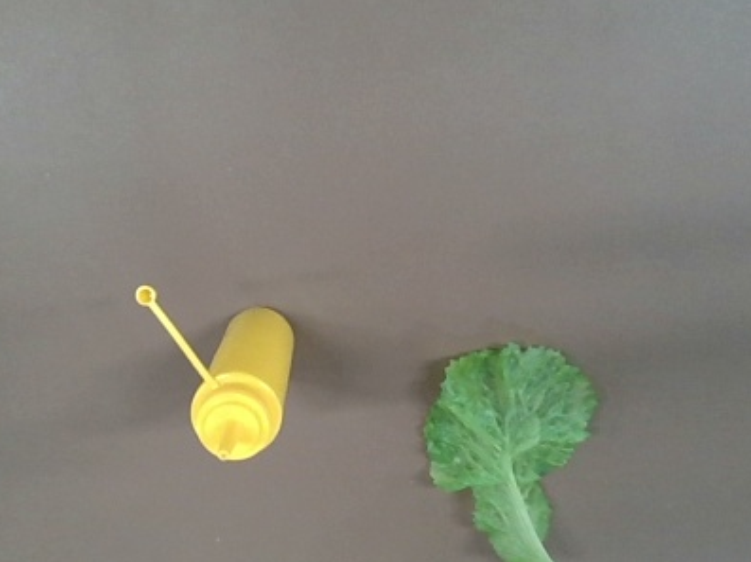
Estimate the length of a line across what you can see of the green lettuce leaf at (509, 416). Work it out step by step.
True size ≈ 13.5 cm
Edges: (485, 531), (524, 346)
Size in pixels = sqrt((524 - 485)^2 + (531 - 346)^2) = 189 px
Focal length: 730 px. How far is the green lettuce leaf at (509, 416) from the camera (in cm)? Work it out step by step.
Depth = focal length * true size / size in pixels = 730 * 13.5 / 189 = 52.1 cm
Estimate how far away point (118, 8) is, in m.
0.453
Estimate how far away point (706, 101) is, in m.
0.450
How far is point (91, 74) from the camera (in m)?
0.465
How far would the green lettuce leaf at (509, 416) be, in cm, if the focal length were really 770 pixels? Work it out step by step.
Depth = focal length * true size / size in pixels = 770 * 13.5 / 189 = 55.0 cm
